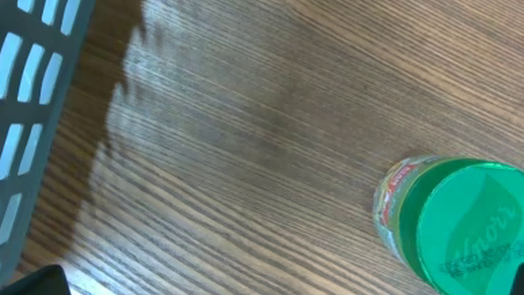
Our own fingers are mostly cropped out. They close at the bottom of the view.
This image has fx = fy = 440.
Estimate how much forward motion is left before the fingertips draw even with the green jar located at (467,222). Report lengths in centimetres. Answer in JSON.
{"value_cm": 8.4}

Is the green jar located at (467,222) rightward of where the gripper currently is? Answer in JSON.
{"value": true}

